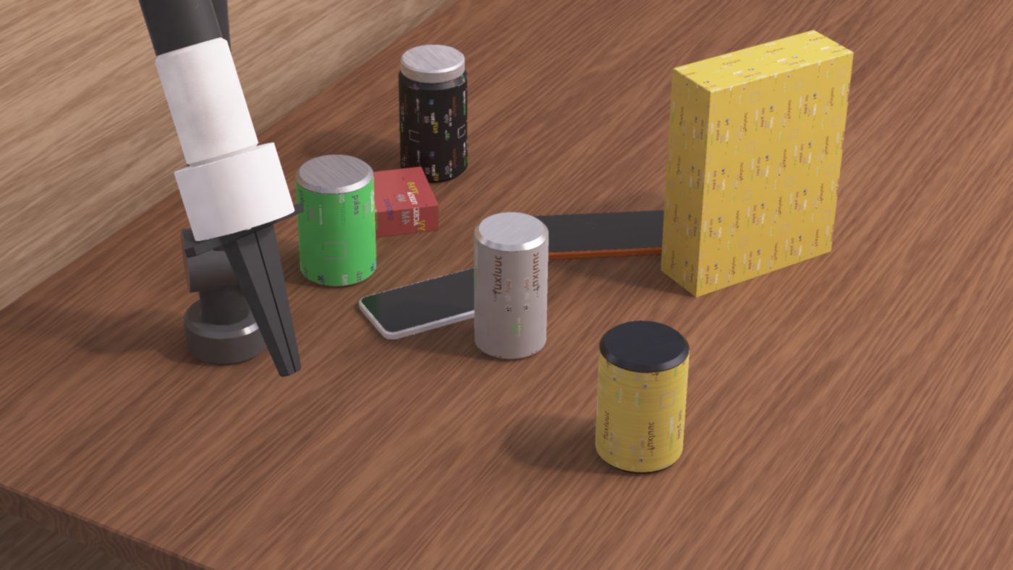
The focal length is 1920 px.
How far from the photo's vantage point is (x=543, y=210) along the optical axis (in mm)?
1985

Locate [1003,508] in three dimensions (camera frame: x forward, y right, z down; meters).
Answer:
(1.571, 0.407, 0.183)

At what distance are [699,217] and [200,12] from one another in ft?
2.245

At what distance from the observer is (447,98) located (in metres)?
1.977

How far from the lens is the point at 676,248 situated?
6.060 ft

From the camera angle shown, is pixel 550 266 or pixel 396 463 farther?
pixel 550 266

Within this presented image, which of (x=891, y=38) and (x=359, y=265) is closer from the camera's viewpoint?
(x=359, y=265)

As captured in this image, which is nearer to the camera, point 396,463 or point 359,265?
point 396,463

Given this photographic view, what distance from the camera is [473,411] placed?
1.681 meters

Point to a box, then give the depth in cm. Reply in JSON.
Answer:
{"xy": [754, 160], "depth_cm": 179.8}

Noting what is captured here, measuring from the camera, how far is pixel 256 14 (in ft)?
7.339

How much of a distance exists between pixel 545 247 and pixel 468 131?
1.497 ft

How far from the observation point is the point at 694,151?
69.91 inches

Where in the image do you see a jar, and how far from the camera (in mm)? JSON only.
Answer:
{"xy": [433, 111], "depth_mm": 1981}

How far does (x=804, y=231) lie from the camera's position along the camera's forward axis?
74.08 inches

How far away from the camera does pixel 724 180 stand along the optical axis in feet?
5.868

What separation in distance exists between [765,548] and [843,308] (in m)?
0.374

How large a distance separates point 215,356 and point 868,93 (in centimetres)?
88.7

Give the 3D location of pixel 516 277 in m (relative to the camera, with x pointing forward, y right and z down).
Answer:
(1.698, 0.009, -0.007)
